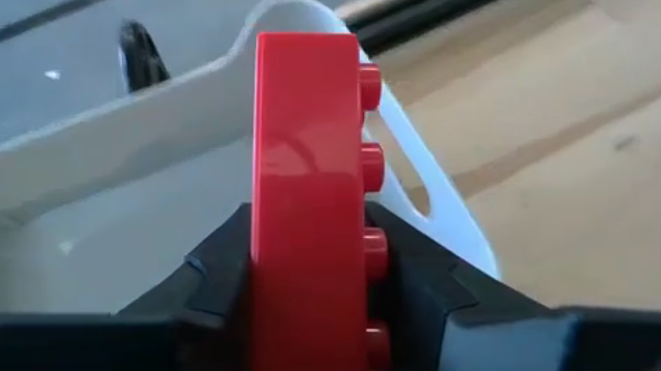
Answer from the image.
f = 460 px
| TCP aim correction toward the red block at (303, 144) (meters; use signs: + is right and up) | [-0.004, +0.028] |
